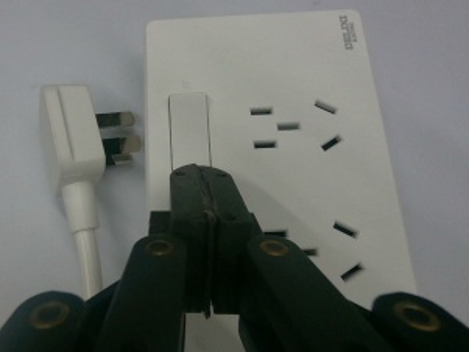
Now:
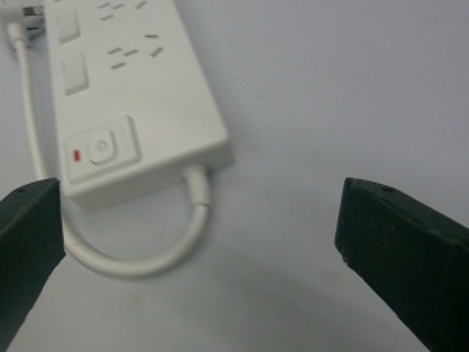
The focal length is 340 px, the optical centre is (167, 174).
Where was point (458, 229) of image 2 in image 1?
on the gripper
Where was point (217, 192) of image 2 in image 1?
out of view
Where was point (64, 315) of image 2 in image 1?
out of view
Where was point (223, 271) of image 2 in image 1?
out of view
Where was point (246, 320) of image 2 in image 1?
out of view
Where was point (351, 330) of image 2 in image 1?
out of view
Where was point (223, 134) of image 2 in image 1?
out of view
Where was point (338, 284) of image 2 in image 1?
out of view
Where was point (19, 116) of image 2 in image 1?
out of view
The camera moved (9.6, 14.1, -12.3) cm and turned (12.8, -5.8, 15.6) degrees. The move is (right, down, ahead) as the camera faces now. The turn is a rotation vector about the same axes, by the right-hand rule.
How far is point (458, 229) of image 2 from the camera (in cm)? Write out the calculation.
In image 1: it moves with the camera, so can't triangulate
Estimated depth: about 6.8 cm
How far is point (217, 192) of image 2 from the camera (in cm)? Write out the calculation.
In image 1: out of view, so can't triangulate
Estimated depth: about 17.4 cm
